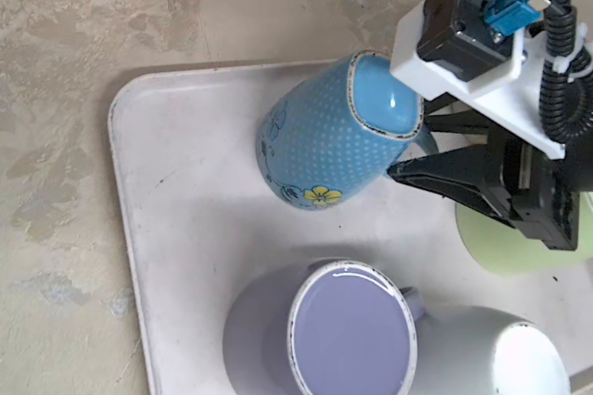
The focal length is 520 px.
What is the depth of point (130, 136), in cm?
33.8
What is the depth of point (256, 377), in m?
0.280
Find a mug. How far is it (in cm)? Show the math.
Location: (327, 138)
Edge pixels: (298, 84), (374, 179)
Span in the image = √((374 - 298)² + (179 - 84)²) = 122 px
True span ≈ 7.0 cm
Distance from the camera = focal length · true span / span in the image = 520 · 7.0 / 122 = 29.8 cm
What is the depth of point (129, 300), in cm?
30.9
